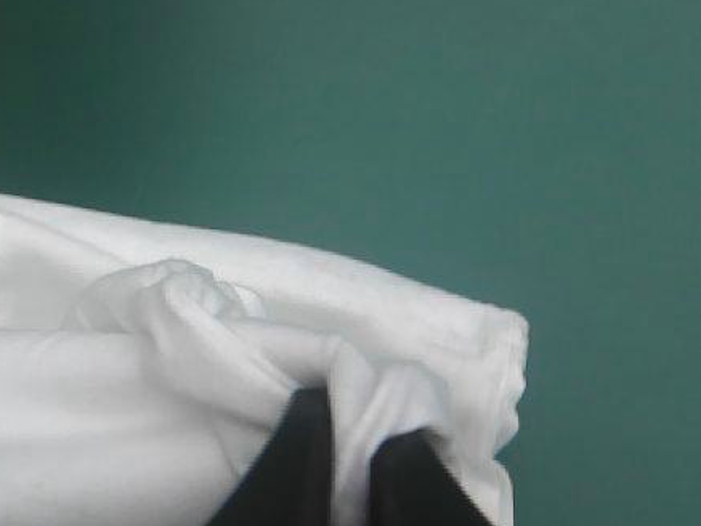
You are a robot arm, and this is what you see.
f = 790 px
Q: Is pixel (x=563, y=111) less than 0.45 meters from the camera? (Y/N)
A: Y
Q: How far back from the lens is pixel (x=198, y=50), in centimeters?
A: 28.0 centimeters
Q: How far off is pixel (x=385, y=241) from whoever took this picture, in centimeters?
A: 26.8 centimeters
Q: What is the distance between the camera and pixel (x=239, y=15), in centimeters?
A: 28.2 centimeters
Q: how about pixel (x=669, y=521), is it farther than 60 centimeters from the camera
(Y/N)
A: N
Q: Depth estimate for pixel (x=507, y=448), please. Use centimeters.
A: 25.7 centimeters
